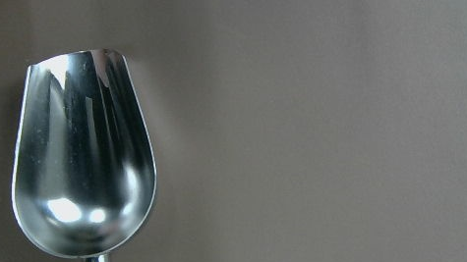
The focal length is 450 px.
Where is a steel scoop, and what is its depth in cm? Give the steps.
Position in the image: (84, 160)
Edge pixels: (14, 213), (148, 213)
Size in pixels = 148 - 14 = 134 px
True size: about 8.7 cm
Depth = focal length * true size / size in pixels = 450 * 8.7 / 134 = 29.2 cm
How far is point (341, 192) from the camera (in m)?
0.344
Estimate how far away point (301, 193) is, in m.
0.344
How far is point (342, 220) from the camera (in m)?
0.345
